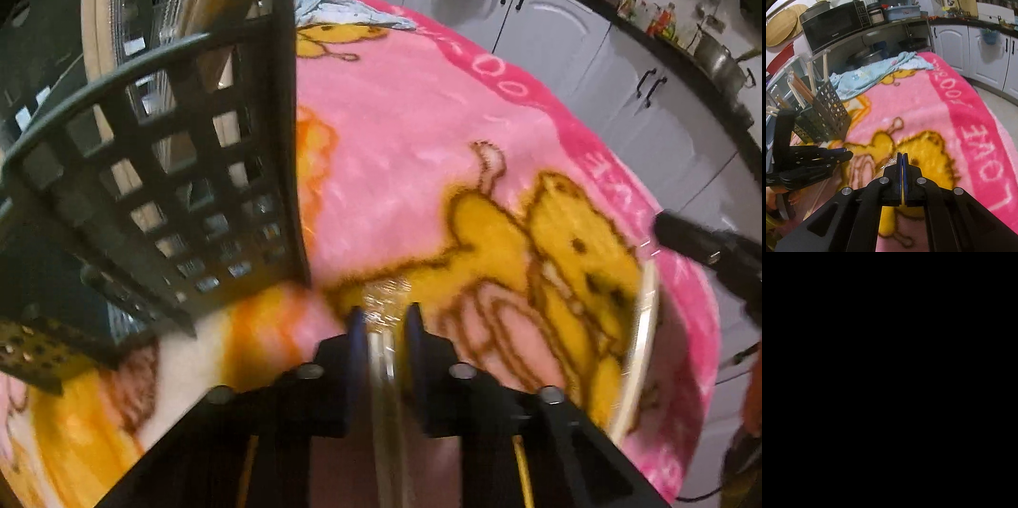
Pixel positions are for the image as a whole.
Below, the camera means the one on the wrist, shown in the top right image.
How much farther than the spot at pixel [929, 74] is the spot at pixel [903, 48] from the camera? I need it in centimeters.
77.2 cm
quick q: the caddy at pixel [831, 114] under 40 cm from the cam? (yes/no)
yes
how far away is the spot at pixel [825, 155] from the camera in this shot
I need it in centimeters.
19.2 cm
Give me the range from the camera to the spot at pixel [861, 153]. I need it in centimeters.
21.8 cm
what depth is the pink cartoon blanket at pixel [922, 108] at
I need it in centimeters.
23.2 cm
